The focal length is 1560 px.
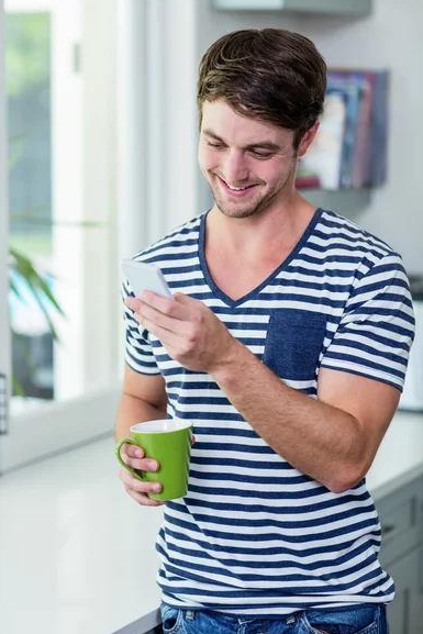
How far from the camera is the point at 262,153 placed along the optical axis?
6.10ft

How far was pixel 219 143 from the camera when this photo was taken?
1874 millimetres

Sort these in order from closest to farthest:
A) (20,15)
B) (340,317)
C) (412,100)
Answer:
(340,317) < (20,15) < (412,100)

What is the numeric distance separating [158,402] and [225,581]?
38 centimetres

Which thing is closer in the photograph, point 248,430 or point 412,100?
point 248,430

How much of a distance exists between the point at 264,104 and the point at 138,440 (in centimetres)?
43

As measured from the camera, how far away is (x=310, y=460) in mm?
1797

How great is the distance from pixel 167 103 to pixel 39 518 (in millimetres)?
1362

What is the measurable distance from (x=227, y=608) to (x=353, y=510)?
20 cm

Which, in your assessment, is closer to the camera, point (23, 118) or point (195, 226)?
point (195, 226)

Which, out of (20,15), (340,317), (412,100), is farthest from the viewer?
(412,100)

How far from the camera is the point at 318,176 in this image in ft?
13.4

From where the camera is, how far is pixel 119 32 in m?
3.63

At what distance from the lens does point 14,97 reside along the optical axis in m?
3.24

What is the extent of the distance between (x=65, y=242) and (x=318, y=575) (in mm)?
1745

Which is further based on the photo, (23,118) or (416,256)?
(416,256)

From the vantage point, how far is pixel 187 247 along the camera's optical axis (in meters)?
2.07

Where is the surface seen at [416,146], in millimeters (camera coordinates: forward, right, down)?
(4312, 568, -471)

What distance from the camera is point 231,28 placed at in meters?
3.89

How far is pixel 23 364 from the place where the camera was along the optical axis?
3404 mm

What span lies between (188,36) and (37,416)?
996 millimetres

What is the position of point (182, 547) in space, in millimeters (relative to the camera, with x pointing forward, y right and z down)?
(2016, -37, 298)

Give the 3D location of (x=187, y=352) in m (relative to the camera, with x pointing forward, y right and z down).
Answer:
(1.70, -0.03, 0.04)
